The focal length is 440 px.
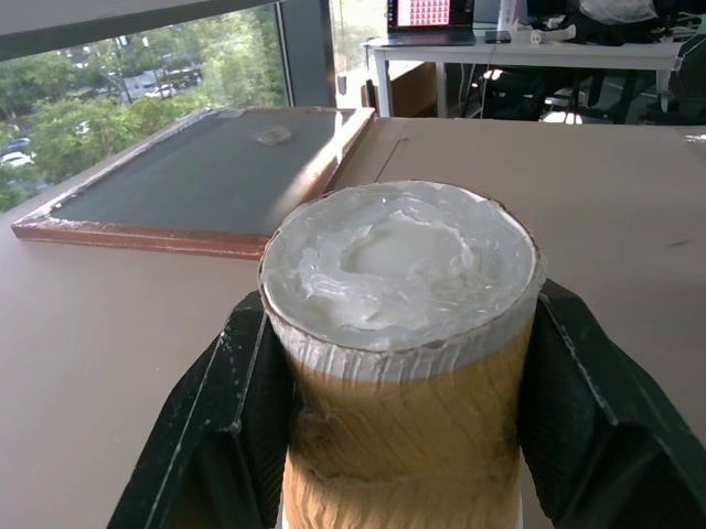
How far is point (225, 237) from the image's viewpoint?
0.371 meters

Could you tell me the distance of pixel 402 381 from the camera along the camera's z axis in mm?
60

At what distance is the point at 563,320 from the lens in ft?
0.226

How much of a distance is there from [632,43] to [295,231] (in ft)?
3.913

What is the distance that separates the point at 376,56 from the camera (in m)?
0.967

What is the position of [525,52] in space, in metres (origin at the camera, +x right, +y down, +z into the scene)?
(0.383, -0.479, 0.963)

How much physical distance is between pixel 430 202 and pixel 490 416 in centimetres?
4.3

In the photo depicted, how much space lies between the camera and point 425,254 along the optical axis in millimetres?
77

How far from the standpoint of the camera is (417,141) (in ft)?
1.836

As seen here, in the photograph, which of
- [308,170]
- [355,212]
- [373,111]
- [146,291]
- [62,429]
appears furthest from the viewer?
[373,111]

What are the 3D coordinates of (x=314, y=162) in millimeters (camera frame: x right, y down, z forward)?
(-44, -117, 490)

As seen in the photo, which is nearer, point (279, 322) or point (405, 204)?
point (279, 322)

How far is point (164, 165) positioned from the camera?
517mm

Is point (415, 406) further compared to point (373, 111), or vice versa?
point (373, 111)

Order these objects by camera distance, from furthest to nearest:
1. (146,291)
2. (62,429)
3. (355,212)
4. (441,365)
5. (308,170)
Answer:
1. (308,170)
2. (146,291)
3. (62,429)
4. (355,212)
5. (441,365)

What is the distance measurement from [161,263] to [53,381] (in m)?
0.127

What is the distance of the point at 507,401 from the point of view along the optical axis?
0.071m

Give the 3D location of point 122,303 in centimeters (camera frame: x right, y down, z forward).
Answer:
(-17.9, 2.9, 33.4)

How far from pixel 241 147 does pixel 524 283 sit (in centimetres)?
52.9

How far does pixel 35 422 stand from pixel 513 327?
0.290 metres

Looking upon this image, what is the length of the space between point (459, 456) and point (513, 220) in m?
0.042

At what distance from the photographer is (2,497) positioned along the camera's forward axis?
213 millimetres

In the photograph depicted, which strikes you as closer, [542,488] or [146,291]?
[542,488]
